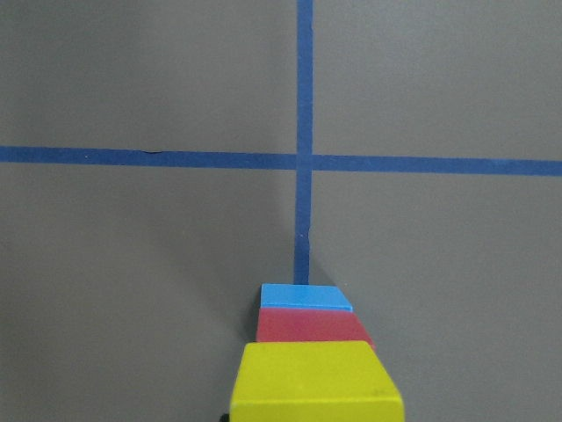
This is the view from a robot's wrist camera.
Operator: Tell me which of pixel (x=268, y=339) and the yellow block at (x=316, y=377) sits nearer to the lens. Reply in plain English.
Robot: Comparing how far pixel (x=268, y=339) and the yellow block at (x=316, y=377) are from the camera, the nearer is the yellow block at (x=316, y=377).
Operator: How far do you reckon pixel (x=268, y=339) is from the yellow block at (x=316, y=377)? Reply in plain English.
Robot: The Euclidean distance from pixel (x=268, y=339) to the yellow block at (x=316, y=377) measures 44 mm.
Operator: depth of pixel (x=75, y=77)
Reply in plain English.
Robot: The z-distance from the camera to pixel (x=75, y=77) is 254 mm.
